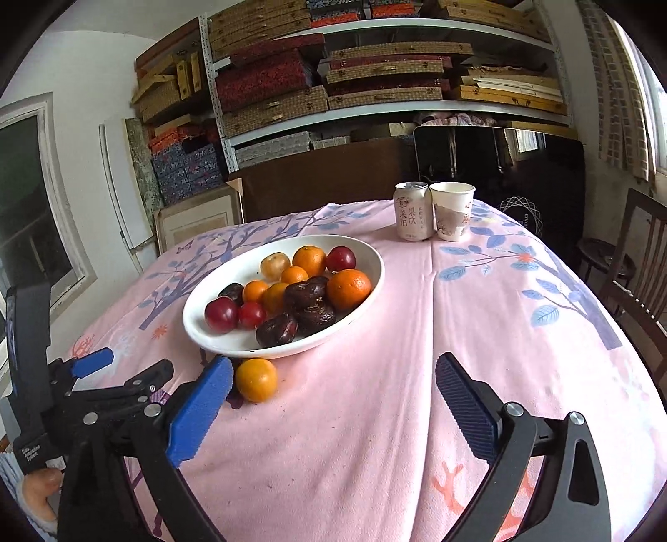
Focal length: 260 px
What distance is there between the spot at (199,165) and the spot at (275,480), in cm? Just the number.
155.7
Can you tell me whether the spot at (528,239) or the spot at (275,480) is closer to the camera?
spot at (275,480)
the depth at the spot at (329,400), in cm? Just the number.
19.3
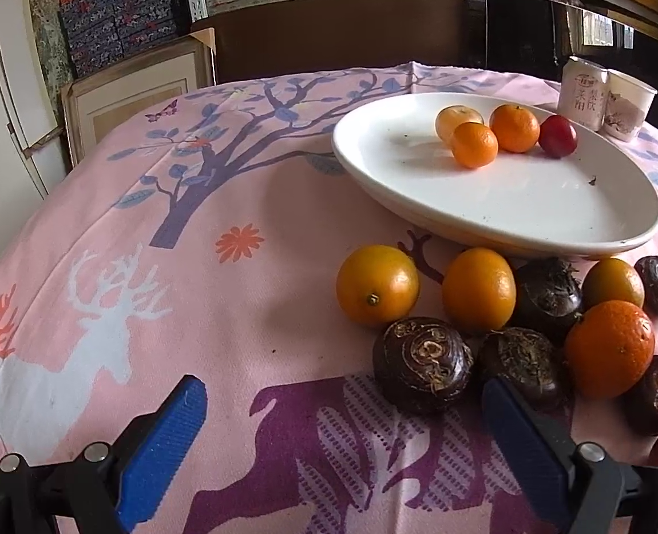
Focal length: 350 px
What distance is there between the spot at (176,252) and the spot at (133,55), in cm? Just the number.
120.2
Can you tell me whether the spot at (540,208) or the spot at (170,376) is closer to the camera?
spot at (170,376)
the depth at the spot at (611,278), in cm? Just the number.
13.0
